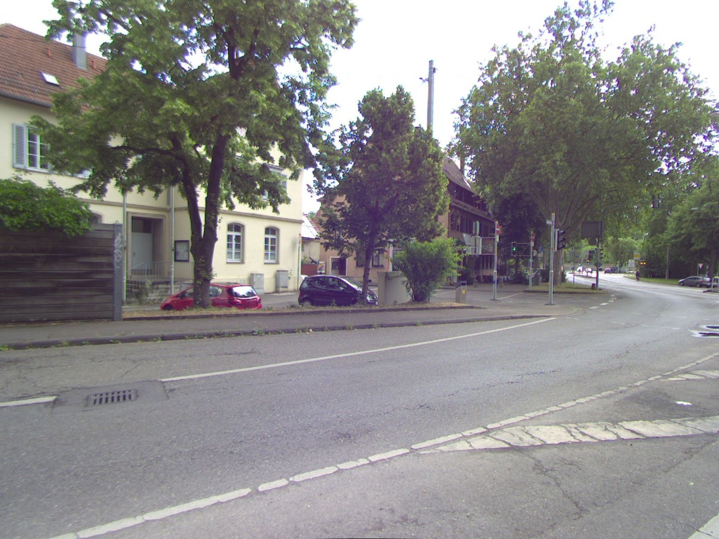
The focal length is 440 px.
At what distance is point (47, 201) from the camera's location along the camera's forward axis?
921 centimetres

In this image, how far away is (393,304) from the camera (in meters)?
13.8

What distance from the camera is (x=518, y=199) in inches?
1579

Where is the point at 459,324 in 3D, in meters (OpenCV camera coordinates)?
(2.55, 1.36, 11.27)

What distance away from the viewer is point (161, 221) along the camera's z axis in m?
24.2

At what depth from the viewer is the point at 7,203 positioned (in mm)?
8728

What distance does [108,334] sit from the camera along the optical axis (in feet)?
26.5

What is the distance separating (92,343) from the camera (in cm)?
766

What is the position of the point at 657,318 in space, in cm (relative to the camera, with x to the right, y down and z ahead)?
(947, 151, 1383)

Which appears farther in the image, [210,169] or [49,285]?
[210,169]

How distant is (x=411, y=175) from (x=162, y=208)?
1613cm

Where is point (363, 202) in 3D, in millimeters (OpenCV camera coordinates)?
(149, -2210, 15273)

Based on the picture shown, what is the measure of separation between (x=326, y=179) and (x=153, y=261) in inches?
537

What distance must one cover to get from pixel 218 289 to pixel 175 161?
4268 mm

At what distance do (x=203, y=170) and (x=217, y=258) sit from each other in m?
10.2

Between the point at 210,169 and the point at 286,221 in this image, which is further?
the point at 286,221

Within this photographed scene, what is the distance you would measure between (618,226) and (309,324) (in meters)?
50.9

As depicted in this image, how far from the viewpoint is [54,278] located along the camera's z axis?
938 centimetres

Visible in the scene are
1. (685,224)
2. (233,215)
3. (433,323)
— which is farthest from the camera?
(685,224)

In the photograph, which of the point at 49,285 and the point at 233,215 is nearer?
the point at 49,285

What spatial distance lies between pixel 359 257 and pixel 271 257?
13579 millimetres

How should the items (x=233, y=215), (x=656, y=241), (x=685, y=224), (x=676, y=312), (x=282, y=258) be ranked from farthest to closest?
1. (x=656, y=241)
2. (x=685, y=224)
3. (x=282, y=258)
4. (x=233, y=215)
5. (x=676, y=312)

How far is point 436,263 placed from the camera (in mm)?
15978
